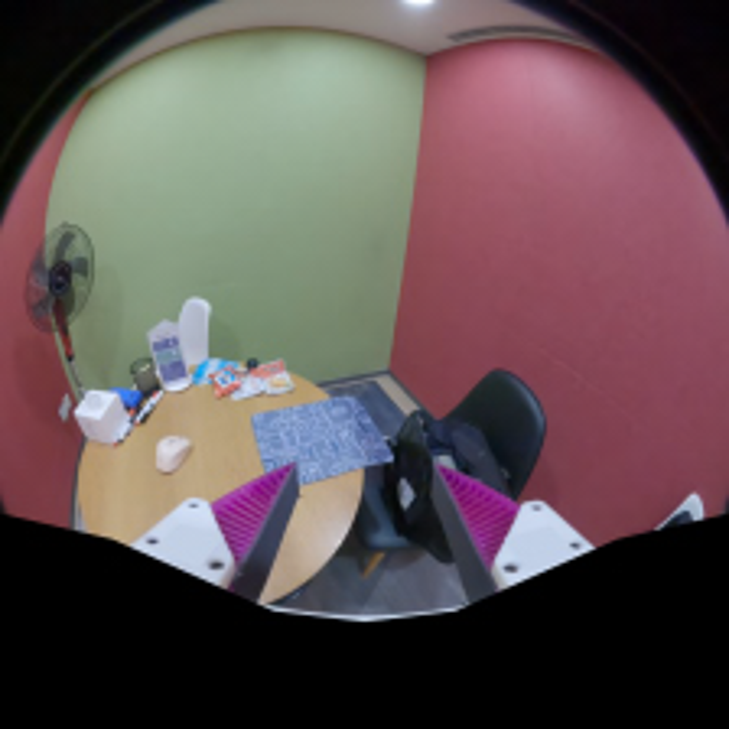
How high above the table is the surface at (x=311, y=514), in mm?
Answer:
0
